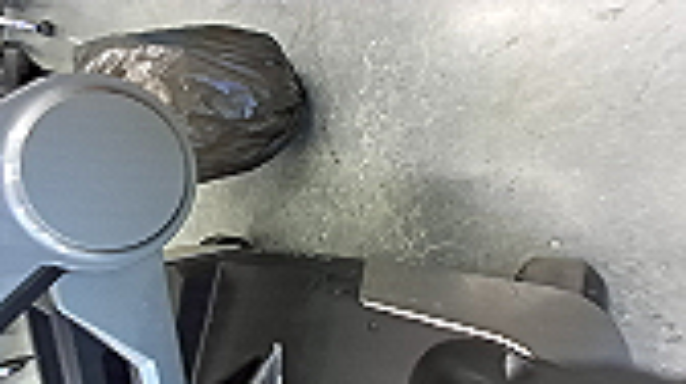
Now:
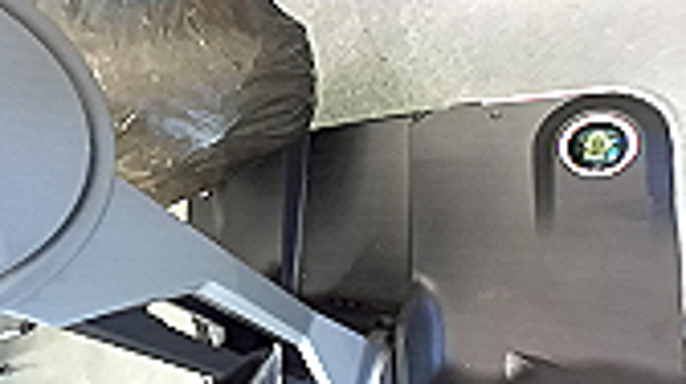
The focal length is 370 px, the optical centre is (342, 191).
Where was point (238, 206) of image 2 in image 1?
hidden
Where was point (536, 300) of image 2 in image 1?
out of view
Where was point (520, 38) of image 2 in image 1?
[478, 161]
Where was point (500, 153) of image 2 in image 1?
[371, 383]
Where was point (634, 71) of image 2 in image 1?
[611, 223]
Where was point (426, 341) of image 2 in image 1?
out of view
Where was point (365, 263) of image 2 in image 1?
out of view
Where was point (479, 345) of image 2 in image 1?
out of view
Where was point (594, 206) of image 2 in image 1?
out of view
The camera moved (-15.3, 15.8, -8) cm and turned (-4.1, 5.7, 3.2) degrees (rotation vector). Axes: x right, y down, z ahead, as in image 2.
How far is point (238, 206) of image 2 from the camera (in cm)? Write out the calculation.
In image 1: hidden, so can't triangulate
Depth by eye: about 56.6 cm
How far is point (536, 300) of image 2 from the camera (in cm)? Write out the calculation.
In image 1: out of view, so can't triangulate
Depth by eye: about 33.8 cm
